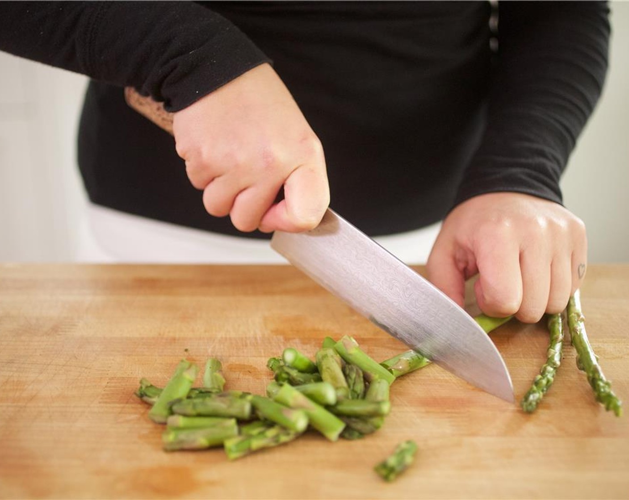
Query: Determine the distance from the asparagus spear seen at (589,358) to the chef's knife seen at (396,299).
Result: 4.5 inches.
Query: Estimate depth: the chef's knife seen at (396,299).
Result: 23.0 inches.
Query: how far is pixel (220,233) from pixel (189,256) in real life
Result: 1.3 inches.
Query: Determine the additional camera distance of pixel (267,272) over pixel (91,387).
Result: 6.4 inches.
